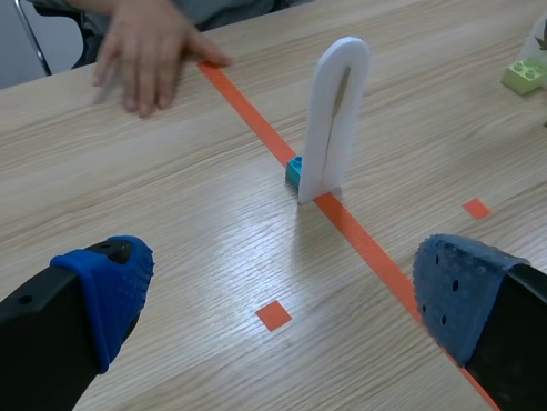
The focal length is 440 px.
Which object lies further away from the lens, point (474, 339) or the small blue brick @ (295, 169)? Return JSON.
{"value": "small blue brick @ (295, 169)"}
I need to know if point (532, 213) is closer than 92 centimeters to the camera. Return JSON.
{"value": true}
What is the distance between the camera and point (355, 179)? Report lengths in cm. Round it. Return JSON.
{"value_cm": 41}
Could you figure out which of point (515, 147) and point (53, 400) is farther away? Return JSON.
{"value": "point (515, 147)"}
